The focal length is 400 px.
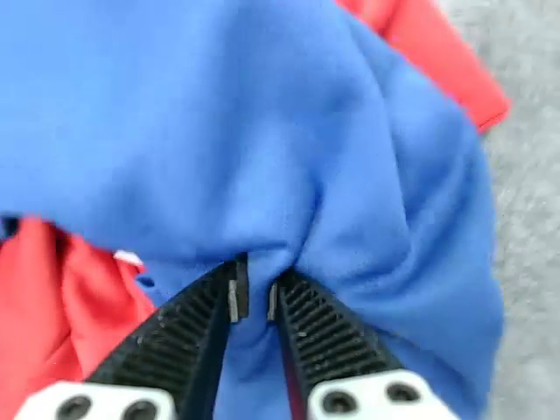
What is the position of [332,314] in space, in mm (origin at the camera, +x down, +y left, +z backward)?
(27, -16, -100)

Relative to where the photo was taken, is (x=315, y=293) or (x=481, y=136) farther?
(x=481, y=136)

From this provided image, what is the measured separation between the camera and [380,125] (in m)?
0.126

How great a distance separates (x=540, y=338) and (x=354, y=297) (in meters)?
0.098

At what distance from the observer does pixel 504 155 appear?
0.152m

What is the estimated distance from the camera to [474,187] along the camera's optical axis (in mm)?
139

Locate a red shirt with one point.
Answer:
[52,297]

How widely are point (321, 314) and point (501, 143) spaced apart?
104 millimetres

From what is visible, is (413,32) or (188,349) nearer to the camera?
(188,349)

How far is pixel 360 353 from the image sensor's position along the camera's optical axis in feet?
0.285

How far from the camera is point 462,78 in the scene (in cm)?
14.7

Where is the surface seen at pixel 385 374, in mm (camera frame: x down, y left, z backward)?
(33, -23, -78)

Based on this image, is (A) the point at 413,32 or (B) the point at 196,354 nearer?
(B) the point at 196,354

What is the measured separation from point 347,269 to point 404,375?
51mm

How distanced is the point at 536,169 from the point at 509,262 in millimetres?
38

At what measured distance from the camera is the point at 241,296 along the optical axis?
0.119 metres

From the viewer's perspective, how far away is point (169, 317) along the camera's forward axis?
0.322 ft

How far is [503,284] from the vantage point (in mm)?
163
